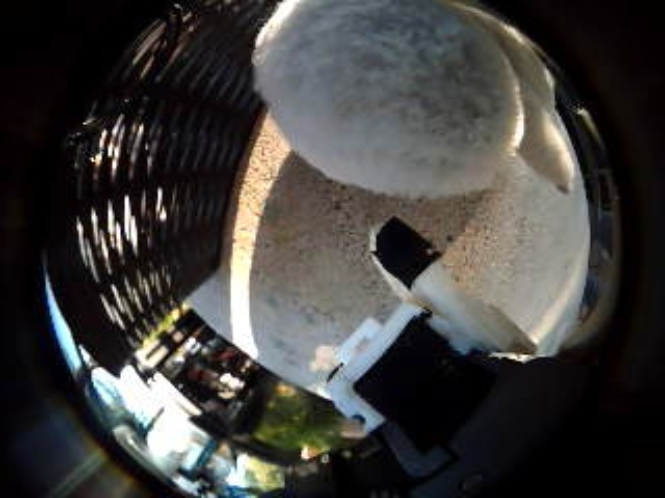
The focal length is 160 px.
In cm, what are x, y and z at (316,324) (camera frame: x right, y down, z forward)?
(-1.4, 7.7, 14.2)

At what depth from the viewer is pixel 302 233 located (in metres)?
0.110

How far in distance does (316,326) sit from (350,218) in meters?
0.110

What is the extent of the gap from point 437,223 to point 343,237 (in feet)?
0.204

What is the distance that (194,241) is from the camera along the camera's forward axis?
90 mm

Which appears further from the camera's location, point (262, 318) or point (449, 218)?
point (262, 318)

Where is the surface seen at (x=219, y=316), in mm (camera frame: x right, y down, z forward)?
(-171, 109, 195)

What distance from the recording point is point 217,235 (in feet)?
0.383

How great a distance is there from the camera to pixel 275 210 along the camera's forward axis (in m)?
0.108

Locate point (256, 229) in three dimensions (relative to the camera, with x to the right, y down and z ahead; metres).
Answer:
(-0.059, -0.012, 0.117)

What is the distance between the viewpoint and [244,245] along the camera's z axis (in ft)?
0.414

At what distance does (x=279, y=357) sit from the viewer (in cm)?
19.5

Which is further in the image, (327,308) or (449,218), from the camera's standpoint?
(327,308)

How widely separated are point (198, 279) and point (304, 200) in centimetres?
11.6

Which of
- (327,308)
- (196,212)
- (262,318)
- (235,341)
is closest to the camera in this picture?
(196,212)

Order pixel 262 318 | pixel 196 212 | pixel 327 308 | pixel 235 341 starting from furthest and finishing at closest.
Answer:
pixel 235 341 > pixel 262 318 > pixel 327 308 > pixel 196 212

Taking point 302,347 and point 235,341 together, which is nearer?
point 302,347

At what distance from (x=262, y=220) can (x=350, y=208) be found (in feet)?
0.216

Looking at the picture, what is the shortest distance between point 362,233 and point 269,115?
4.13 inches

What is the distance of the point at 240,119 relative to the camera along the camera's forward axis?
72 mm

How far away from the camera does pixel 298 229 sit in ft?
0.360

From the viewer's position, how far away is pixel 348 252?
0.108 metres

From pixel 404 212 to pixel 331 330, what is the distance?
12.3 cm
